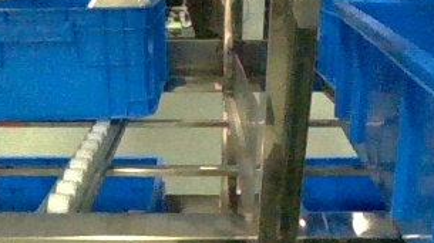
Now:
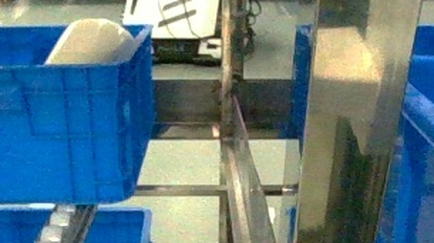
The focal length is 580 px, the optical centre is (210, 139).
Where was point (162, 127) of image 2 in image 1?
[174, 81]
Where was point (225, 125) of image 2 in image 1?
[227, 79]
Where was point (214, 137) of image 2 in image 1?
[217, 90]
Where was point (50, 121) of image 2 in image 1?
[92, 52]
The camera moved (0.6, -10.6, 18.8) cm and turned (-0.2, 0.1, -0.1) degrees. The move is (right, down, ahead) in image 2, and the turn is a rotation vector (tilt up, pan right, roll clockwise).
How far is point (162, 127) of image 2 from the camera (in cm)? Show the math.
Same point in image 1: (174, 81)
Lens distortion: small
Without the rotation = (174, 81) rotated by (0.2, -0.1, 0.1) degrees = (173, 79)
Parallax in y = 79 - 127 = -48 px
Pixels from centre = 79 - 139 = -60 px
Depth = (focal length · move down - pixels from centre · move ahead) / parallax = (580 · (-10.6) - (-60) · 18.8) / (-48) = (-6148 - (-1128)) / (-48) = -5020 / (-48) = 104.6 cm
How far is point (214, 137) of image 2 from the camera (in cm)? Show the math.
Same point in image 1: (217, 90)
Lens distortion: small
Without the rotation = (217, 90) rotated by (0.2, -0.1, 0.1) degrees = (216, 88)
Parallax in y = 88 - 137 = -49 px
Pixels from centre = 88 - 139 = -51 px
Depth = (focal length · move down - pixels from centre · move ahead) / parallax = (580 · (-10.6) - (-51) · 18.8) / (-49) = (-6148 - (-958.8)) / (-49) = -5189.2 / (-49) = 105.9 cm
